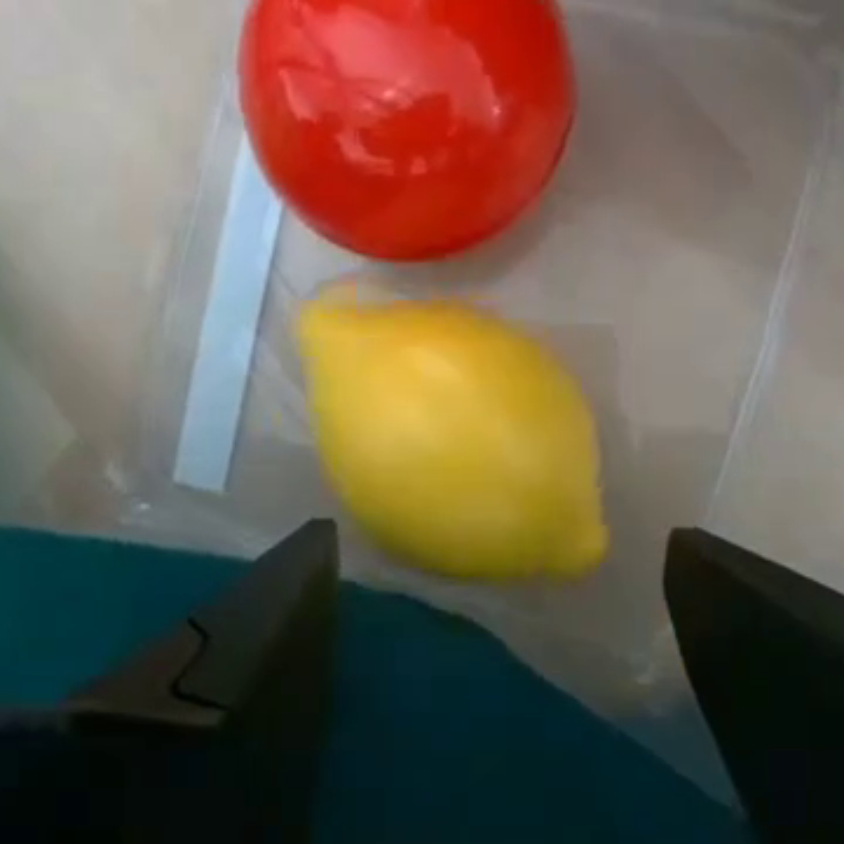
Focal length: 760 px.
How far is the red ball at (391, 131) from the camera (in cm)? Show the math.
Real span ≈ 5.1 cm
Endpoints: (249, 131), (568, 131)
Span in the image = 568 - 249 = 319 px
Distance from the camera = focal length · real span / span in the image = 760 · 5.1 / 319 = 12.2 cm
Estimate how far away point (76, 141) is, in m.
0.17
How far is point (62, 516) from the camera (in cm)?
17.3
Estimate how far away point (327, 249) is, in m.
0.16
